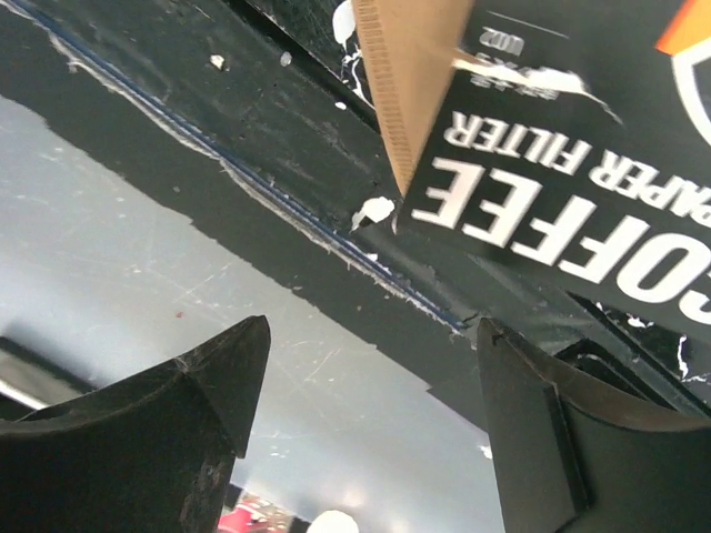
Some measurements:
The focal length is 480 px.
Estimate the camera's range to the spot at pixel (462,72). In cm, please. Answer in JSON.
Answer: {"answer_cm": 11.0}
Estimate the camera's range to the spot at pixel (547,423). In cm, please. Answer in JSON.
Answer: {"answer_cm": 8.0}
Estimate the camera's range to the spot at pixel (328,189). In cm, please. Answer in JSON.
Answer: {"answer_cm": 22.7}
Estimate the camera's range to the spot at pixel (350,210). In cm, please. Answer in JSON.
Answer: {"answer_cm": 23.2}
Estimate the camera's range to the spot at pixel (180,420). In cm, please. Answer in JSON.
Answer: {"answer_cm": 9.1}
Estimate the camera's range to the spot at pixel (704,52). In cm, please. Answer in JSON.
Answer: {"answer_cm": 9.6}
What's the depth to the spot at pixel (459,96)? In cm, please. Answer in JSON.
Answer: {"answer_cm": 11.5}
